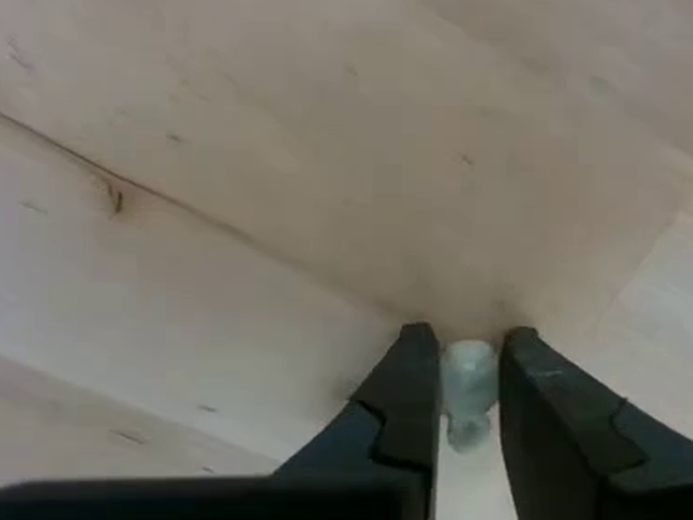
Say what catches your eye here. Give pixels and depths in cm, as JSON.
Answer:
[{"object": "small pale trinket", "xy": [469, 377], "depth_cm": 10.5}]

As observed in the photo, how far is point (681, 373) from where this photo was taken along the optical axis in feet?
0.336

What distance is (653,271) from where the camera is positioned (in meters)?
0.095

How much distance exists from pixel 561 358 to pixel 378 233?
0.115ft

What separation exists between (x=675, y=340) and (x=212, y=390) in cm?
8.5

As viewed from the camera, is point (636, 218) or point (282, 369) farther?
point (282, 369)

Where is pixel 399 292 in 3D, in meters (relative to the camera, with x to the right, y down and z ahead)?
(0.009, 0.006, 0.103)

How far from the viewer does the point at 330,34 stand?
0.087m

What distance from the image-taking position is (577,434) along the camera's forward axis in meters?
0.065

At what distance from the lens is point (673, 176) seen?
0.088m

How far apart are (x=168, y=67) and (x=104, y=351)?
54 millimetres

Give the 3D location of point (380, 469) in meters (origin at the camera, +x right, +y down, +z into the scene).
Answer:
(0.004, 0.021, 0.060)

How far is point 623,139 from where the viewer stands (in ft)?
0.284

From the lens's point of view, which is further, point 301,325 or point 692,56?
point 301,325

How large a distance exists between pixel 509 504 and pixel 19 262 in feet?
0.337

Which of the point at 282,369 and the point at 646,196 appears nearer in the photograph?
the point at 646,196

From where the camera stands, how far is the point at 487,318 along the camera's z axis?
10.3 centimetres

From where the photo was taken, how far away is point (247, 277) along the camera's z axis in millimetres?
106
